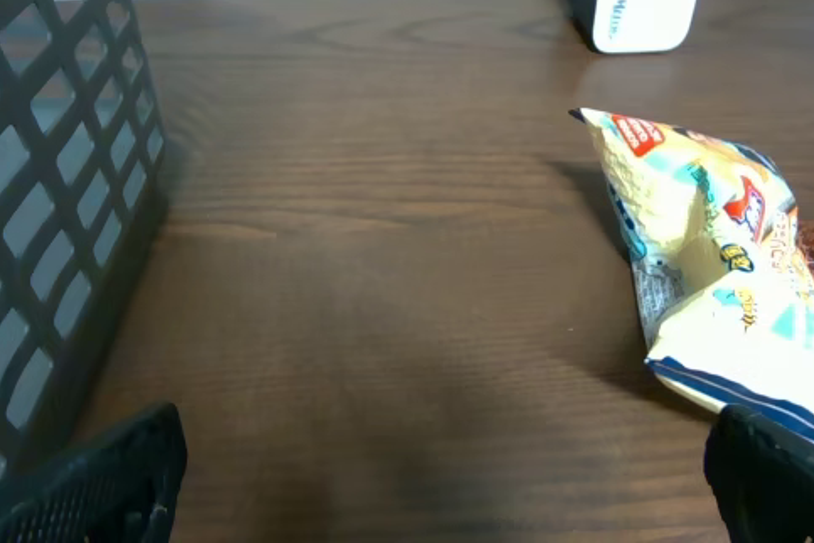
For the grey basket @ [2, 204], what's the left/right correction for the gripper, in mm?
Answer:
132 left
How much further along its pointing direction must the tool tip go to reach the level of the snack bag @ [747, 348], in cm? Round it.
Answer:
8
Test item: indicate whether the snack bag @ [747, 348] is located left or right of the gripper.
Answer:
right
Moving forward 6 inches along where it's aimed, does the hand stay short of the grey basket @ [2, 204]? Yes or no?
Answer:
No
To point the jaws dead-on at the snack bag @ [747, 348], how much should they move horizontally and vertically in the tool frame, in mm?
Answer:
103 right; 41 down
